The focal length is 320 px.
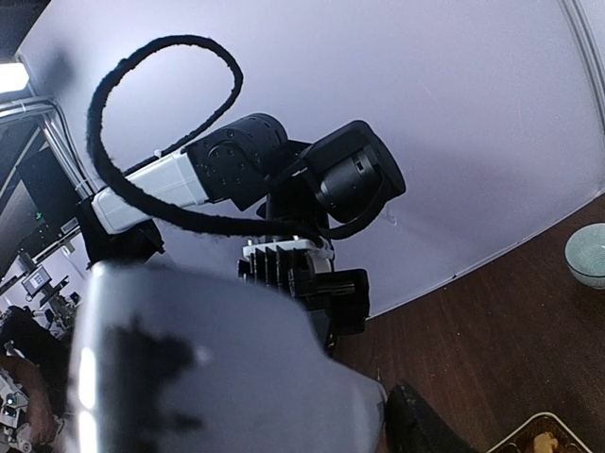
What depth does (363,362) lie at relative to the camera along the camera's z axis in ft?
1.62

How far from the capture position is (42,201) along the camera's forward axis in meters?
0.59

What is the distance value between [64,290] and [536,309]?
379.2 centimetres

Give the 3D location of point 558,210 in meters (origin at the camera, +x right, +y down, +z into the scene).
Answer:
(0.507, -0.027, 0.511)

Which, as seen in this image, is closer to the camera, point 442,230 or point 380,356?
point 380,356

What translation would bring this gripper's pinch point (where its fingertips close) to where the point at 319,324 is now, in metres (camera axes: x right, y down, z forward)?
(0.006, 0.009, 0.105)

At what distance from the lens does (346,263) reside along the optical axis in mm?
613

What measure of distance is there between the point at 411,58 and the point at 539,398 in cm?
51.6

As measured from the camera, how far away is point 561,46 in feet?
1.30

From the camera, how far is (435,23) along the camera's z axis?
0.42 metres

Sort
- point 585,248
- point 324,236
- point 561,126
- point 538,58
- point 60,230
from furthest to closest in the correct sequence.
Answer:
point 60,230 > point 561,126 > point 538,58 > point 585,248 > point 324,236

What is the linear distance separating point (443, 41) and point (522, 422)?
55.1cm

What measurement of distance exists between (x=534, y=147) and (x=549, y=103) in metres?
0.09

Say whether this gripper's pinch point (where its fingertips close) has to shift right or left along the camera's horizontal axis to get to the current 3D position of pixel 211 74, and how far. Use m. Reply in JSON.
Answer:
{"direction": "left", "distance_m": 0.166}

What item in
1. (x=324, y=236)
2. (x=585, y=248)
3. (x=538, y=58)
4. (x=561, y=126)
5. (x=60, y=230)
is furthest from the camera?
(x=60, y=230)

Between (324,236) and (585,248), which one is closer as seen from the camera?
(324,236)

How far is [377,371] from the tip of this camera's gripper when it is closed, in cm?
42.5

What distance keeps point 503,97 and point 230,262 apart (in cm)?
60.4

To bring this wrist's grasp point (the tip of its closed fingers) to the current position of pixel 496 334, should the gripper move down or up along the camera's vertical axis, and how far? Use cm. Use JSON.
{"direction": "down", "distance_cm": 10.3}

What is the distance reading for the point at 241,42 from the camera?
46.5cm

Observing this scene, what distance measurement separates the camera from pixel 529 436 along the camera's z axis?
21.6cm

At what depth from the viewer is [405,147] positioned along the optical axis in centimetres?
50.9

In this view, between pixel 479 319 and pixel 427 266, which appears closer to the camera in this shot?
pixel 479 319

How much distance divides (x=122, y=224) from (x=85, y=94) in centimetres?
41.2

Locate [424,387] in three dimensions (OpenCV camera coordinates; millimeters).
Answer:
(164, 228, 387)

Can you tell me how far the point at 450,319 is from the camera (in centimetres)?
46.6

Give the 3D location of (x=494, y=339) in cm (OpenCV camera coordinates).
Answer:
(26.6, 16.3, 38.2)
